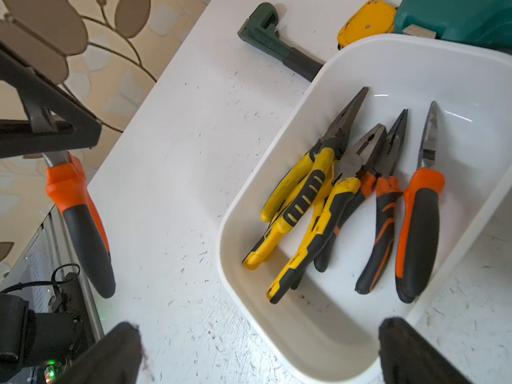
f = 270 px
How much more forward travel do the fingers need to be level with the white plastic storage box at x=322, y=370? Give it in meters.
0.052 meters forward.

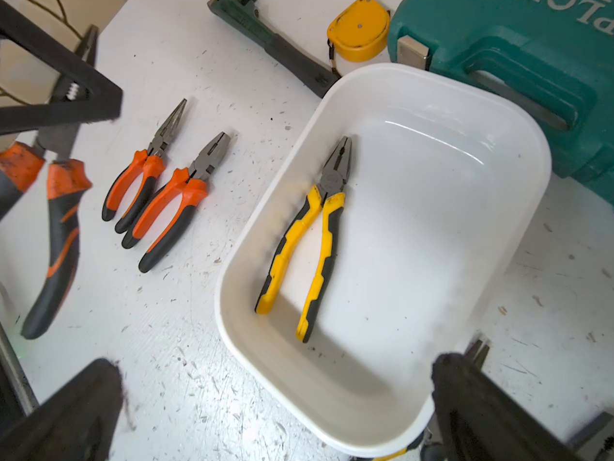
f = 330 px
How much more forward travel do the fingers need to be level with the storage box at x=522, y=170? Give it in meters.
0.150 meters forward.

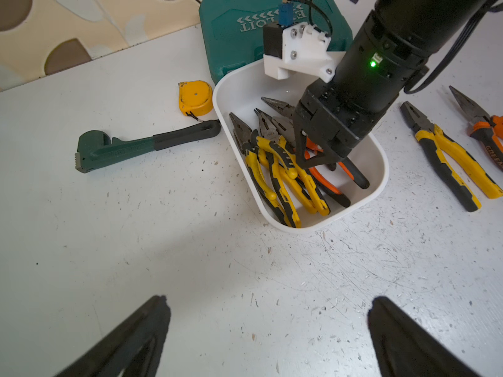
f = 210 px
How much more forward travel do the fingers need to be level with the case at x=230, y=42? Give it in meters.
0.352 meters forward.

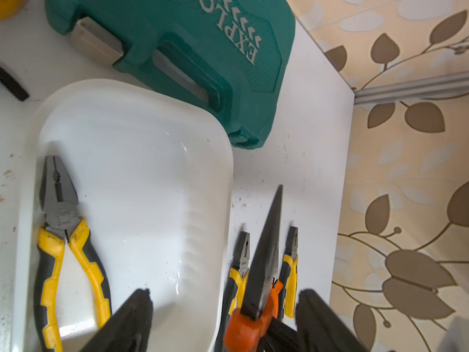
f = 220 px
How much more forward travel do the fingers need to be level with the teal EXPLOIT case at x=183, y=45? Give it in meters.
0.172 meters forward.

